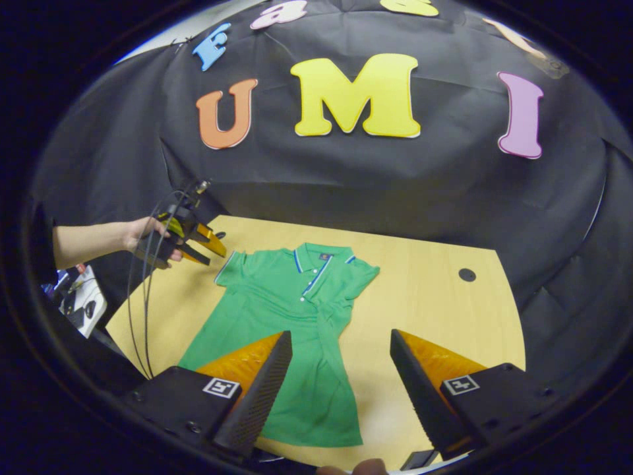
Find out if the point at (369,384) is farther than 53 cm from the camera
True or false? False.
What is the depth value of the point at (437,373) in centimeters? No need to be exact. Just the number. 7
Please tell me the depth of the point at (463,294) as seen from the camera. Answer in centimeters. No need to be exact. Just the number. 41
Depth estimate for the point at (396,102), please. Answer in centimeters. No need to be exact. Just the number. 41
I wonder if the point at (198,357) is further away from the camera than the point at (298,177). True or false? False.
